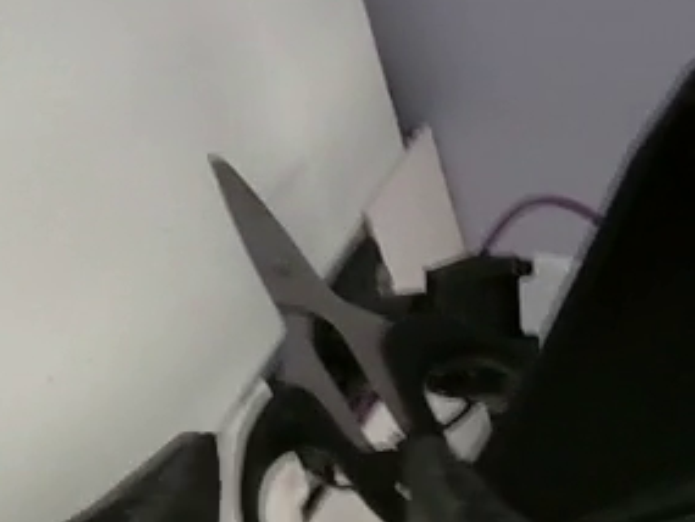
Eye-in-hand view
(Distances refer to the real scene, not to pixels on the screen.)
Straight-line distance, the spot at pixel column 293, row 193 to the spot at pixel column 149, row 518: fifty-three centimetres.
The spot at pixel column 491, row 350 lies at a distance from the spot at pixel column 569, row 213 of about fifty centimetres.
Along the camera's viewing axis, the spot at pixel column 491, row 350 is forty-one centimetres out.
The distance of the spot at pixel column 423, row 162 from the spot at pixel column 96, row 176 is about forty-six centimetres.
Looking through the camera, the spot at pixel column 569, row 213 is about eighty-eight centimetres away.
